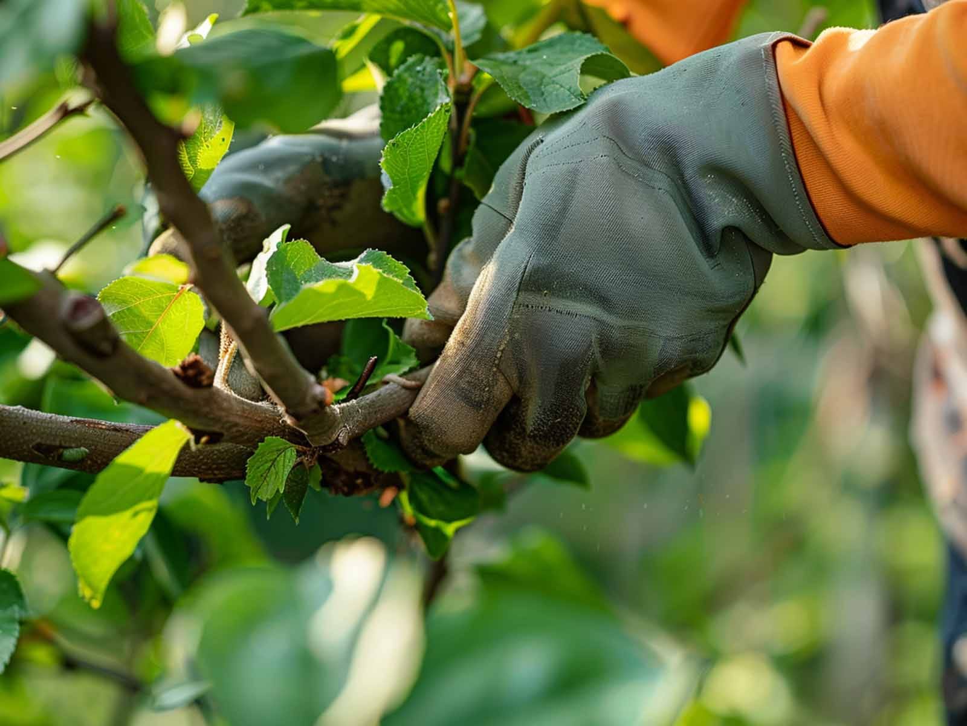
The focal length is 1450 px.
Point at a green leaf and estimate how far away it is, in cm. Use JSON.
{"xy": [251, 78], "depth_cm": 48.7}
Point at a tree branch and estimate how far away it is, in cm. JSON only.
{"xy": [201, 232], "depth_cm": 48.6}
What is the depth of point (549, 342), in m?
0.717
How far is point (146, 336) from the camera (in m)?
0.640
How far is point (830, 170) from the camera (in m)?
0.719
